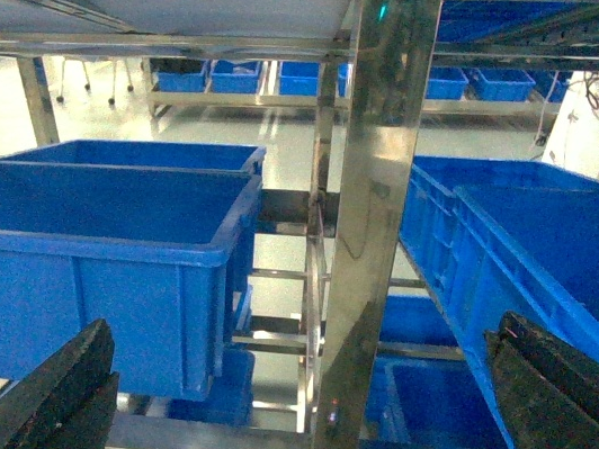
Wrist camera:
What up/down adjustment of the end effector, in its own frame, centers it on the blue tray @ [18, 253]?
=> Down: 16 centimetres.
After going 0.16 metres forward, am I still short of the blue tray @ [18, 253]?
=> Yes.
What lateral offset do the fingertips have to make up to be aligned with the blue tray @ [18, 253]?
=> Left: 23 centimetres.
